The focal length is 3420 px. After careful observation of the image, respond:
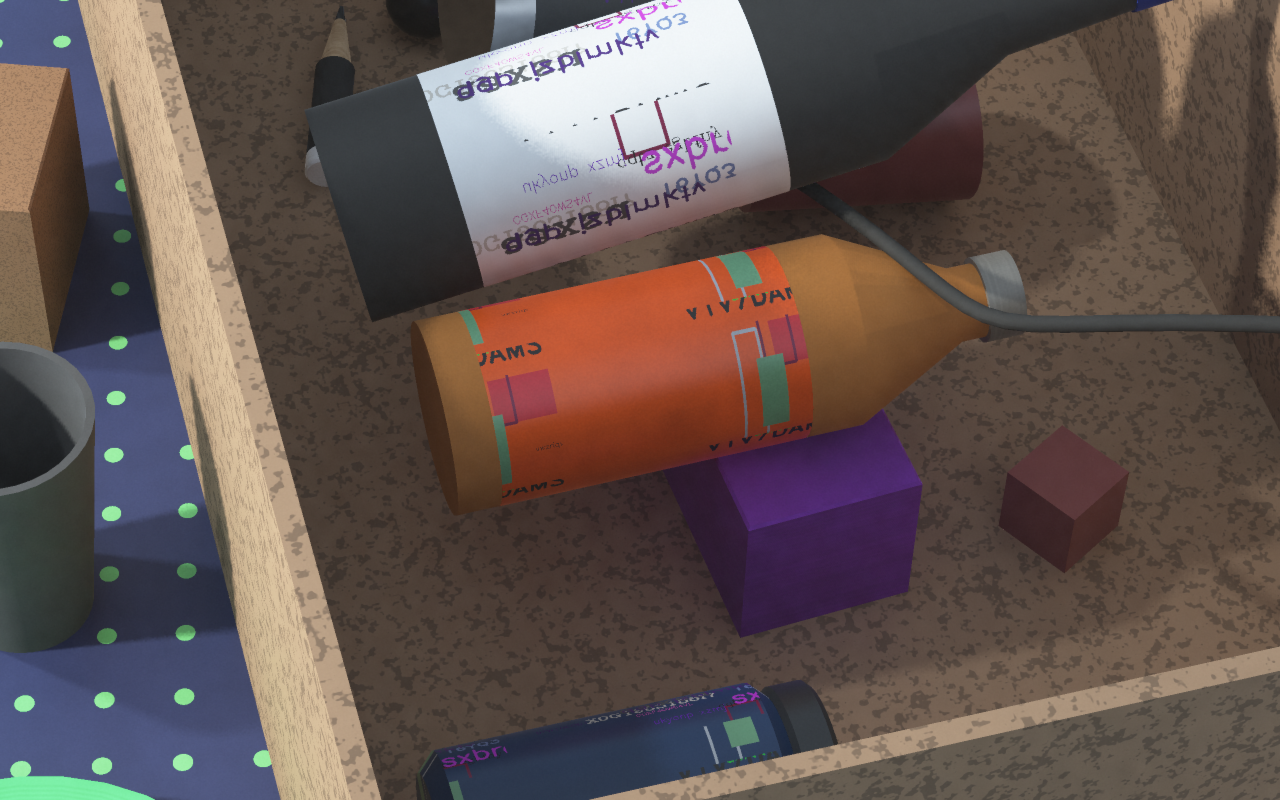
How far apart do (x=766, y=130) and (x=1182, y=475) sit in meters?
0.228

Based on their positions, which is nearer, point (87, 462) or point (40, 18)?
point (87, 462)

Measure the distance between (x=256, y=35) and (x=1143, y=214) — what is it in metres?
0.367

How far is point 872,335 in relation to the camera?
114.1 centimetres

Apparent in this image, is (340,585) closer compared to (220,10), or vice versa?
(340,585)

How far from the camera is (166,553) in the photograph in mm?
1229

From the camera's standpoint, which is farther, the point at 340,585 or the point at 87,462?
the point at 340,585

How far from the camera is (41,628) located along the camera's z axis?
1.188 metres

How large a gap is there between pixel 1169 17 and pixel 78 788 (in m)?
0.503

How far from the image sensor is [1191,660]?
120.5 centimetres

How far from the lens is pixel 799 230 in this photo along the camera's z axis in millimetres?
1335

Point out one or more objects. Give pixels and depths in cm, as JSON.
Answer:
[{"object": "bottle", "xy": [684, 364], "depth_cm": 112.8}]

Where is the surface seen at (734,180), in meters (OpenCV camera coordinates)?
(0.032, -0.074, 1.153)

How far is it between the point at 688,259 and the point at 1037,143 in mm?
155

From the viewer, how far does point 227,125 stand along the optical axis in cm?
136.5

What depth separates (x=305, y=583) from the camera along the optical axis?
94.6cm

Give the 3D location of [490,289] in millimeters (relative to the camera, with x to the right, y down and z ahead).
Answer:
(-57, -42, 1311)

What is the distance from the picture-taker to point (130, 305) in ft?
4.283
